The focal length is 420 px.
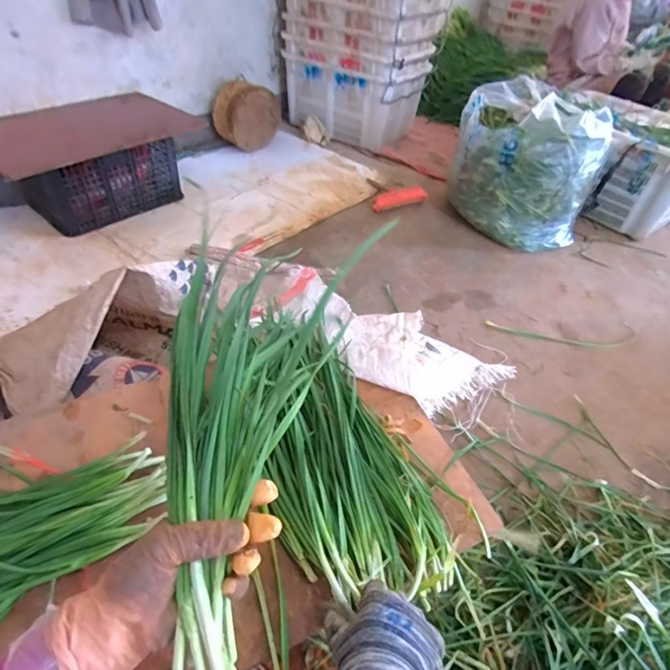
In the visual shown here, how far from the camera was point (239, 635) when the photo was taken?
0.431 meters

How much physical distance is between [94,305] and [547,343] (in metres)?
1.240

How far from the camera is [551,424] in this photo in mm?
1068

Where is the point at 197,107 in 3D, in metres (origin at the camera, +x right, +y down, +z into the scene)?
(-0.770, -1.277, 2.372)

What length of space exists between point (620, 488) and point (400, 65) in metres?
2.002

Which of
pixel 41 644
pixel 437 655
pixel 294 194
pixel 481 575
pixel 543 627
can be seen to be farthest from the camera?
pixel 294 194

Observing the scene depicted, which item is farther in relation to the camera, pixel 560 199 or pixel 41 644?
pixel 560 199

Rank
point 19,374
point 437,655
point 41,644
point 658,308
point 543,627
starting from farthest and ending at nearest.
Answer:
point 658,308
point 19,374
point 543,627
point 437,655
point 41,644

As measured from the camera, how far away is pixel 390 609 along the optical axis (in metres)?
0.378

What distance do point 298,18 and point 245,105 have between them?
511mm

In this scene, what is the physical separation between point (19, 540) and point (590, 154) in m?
1.811

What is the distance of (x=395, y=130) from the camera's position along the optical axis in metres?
2.388

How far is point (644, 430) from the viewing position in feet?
3.490

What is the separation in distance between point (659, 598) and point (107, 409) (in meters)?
0.962

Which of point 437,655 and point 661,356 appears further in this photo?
point 661,356

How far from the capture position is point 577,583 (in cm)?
76.4

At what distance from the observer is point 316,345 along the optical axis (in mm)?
688

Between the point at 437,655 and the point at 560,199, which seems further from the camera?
the point at 560,199

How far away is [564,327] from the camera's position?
1371 mm

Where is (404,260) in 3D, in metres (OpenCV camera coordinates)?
(0.259, -0.277, 1.572)

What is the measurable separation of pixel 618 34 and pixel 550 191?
1.311 meters

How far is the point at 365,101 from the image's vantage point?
7.230 ft

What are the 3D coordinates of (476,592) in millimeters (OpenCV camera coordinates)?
(256, 468, 768)
